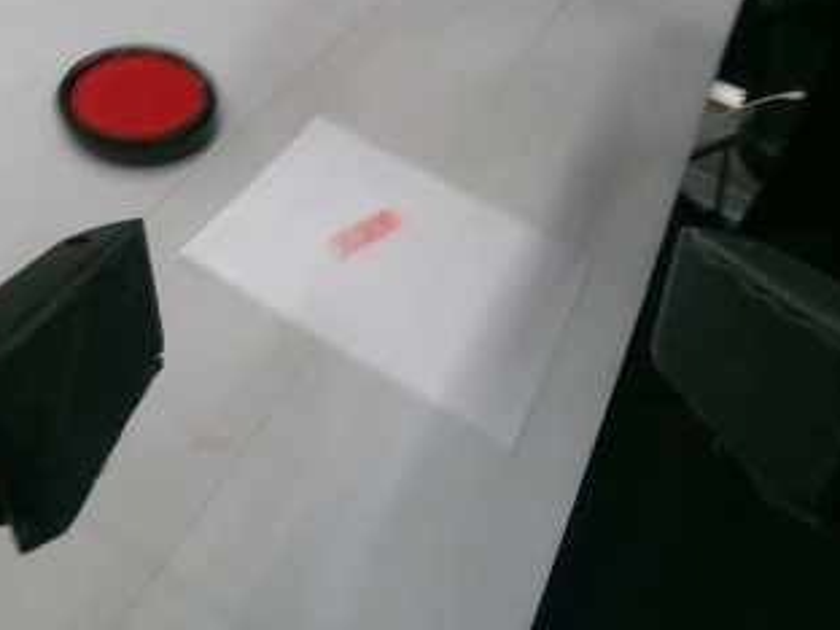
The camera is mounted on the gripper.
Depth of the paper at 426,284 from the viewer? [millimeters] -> approximately 247 mm
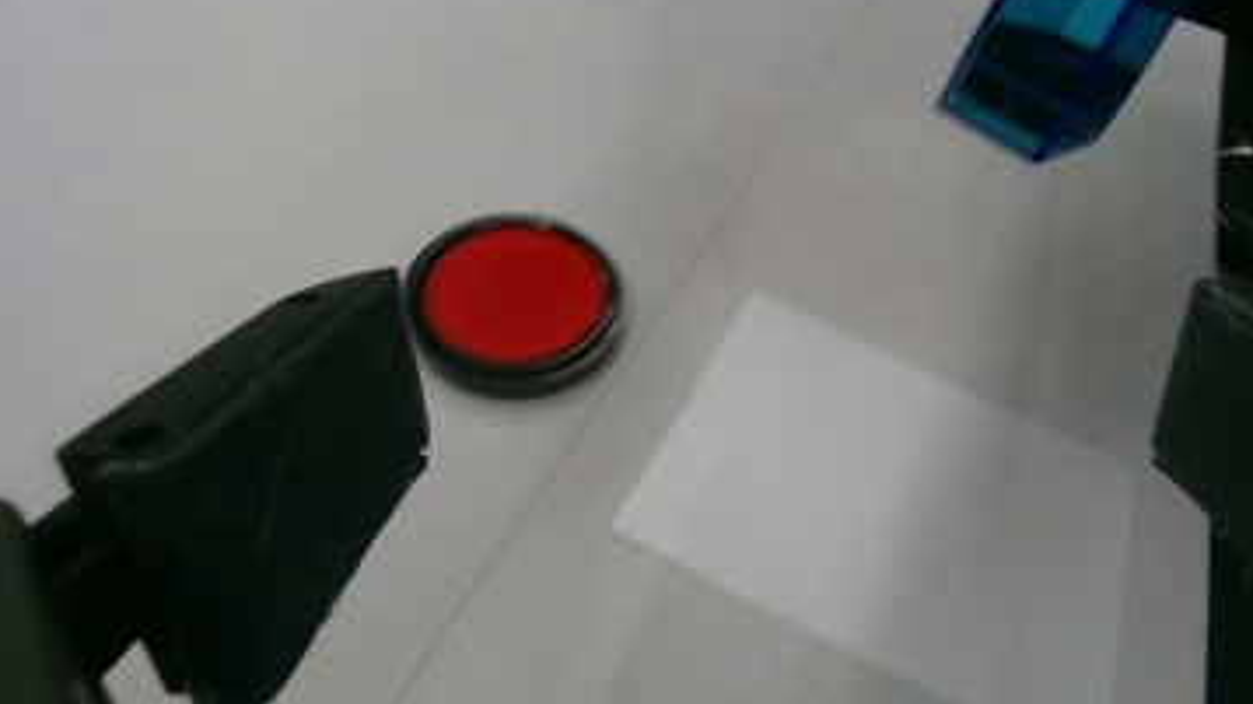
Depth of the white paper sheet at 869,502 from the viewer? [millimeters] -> approximately 237 mm
